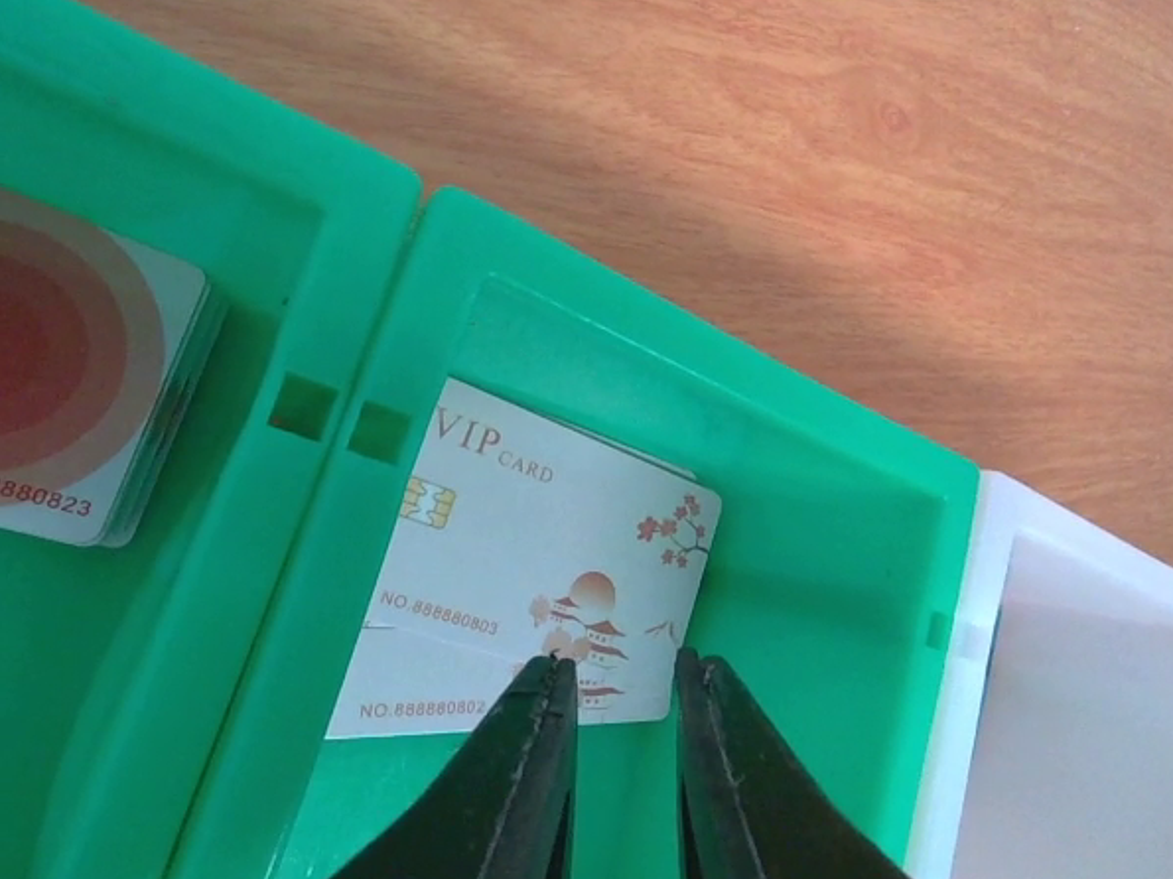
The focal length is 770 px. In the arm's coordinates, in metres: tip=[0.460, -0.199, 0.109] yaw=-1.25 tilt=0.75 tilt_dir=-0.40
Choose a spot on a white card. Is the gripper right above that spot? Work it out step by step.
White card: at (543, 540)
Where the gripper would land: (430, 609)
Gap right in the image ≈ 0.026 m
Gap up in the image ≈ 0.015 m
Image right, in the arm's axes = (cos(yaw), sin(yaw)) = (cos(-1.25), sin(-1.25)) = (0.315, -0.949)
Image up, in the arm's axes = (-sin(yaw), cos(yaw)) = (0.949, 0.315)
Move = gap right * image right + gap up * image up = 0.026 * (0.315, -0.949) + 0.015 * (0.949, 0.315) = (0.022, -0.020) m
Goal = tip + move = (0.460, -0.199) + (0.022, -0.020) = (0.482, -0.219) m
Length of the move = sqrt(0.022^2 + (-0.020)^2) = 0.030 m
Lined up (within 0.02 m)? 0.030 >= 0.02, so no
